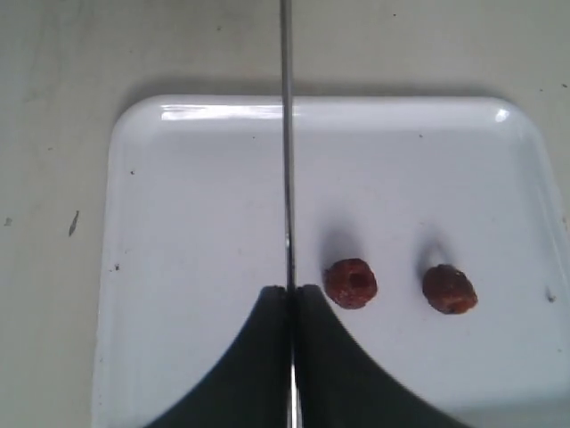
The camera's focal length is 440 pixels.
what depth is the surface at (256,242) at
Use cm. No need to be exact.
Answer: 24
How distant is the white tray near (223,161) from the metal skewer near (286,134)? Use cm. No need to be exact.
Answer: 4
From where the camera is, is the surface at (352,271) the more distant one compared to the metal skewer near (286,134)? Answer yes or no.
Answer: No
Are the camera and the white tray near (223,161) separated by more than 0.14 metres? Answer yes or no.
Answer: Yes
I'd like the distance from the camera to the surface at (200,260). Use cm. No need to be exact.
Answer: 23
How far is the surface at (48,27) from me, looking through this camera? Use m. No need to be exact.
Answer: 0.28
